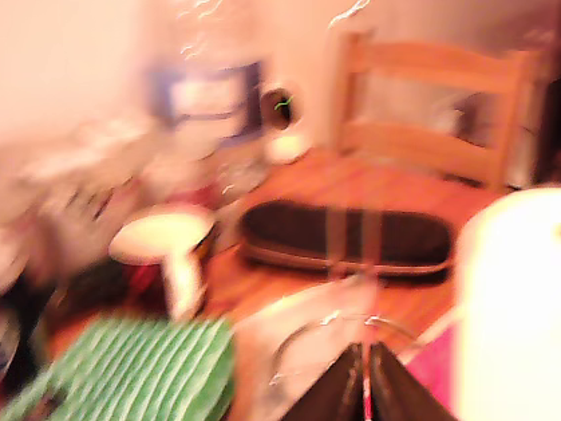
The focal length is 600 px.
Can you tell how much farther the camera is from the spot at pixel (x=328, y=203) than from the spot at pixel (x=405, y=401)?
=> 66.3 cm
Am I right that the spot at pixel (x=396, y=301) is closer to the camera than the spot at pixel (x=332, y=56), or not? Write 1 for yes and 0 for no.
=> 1
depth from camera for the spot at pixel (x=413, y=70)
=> 95.3 cm
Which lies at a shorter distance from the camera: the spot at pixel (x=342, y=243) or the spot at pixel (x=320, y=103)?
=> The spot at pixel (x=342, y=243)
